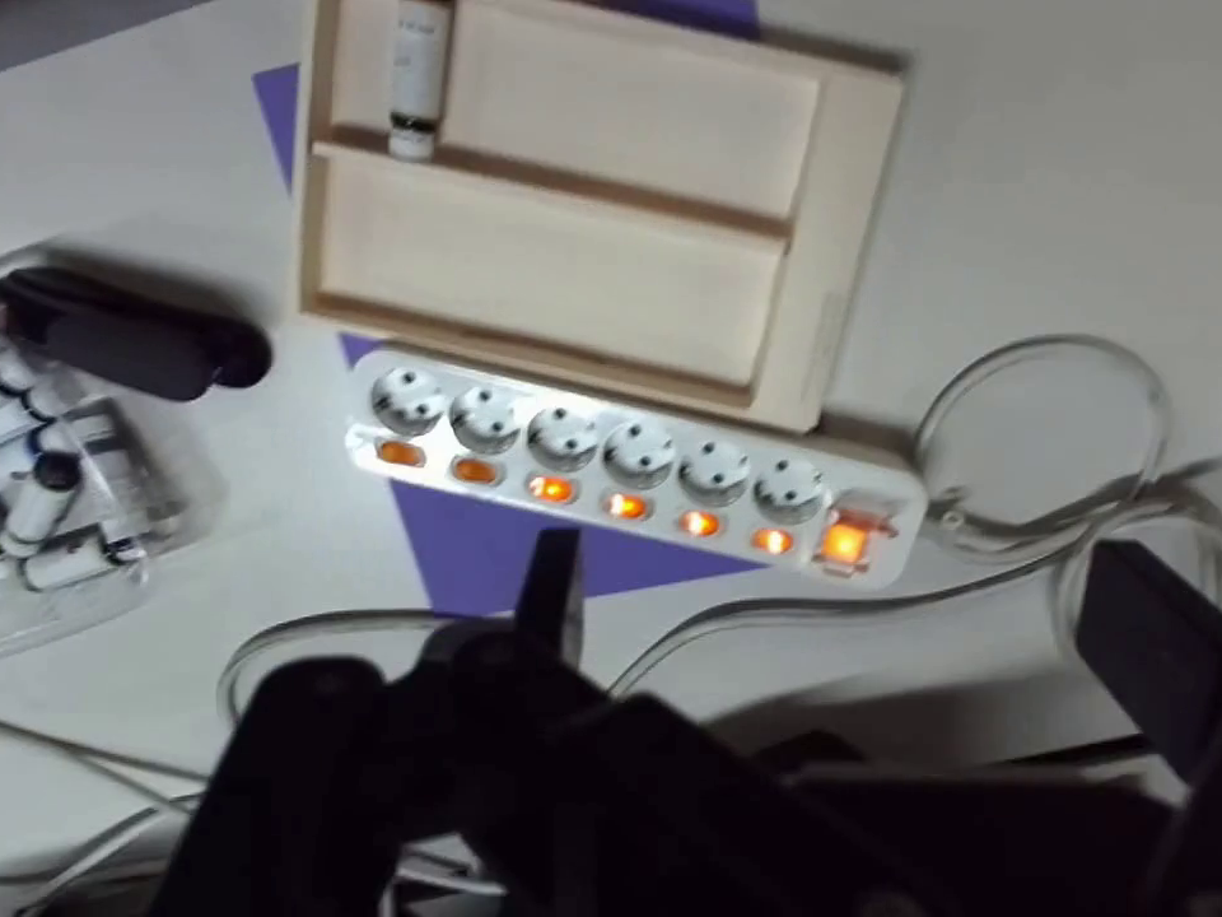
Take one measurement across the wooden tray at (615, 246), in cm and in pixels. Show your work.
Real size: about 28.8 cm
Opposite edges: (299, 130), (858, 258)
Apparent size = sqrt((858 - 299)^2 + (258 - 130)^2) = 573 px
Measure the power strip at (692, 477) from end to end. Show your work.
Real size: about 31.5 cm
Opposite edges: (350, 398), (916, 530)
Apparent size = sqrt((916 - 350)^2 + (530 - 398)^2) = 581 px
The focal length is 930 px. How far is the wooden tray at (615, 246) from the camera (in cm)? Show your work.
Depth = focal length * real size / apparent size = 930 * 28.8 / 573 = 46.7 cm
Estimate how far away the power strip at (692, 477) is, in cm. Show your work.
Depth = focal length * real size / apparent size = 930 * 31.5 / 581 = 50.4 cm
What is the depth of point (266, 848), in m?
0.083
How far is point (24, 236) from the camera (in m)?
0.513
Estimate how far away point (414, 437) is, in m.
0.506
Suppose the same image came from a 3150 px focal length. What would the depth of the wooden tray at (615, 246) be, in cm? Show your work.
Depth = focal length * real size / apparent size = 3150 * 28.8 / 573 = 158.3 cm
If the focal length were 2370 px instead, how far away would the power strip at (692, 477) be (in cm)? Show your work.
Depth = focal length * real size / apparent size = 2370 * 31.5 / 581 = 128.5 cm
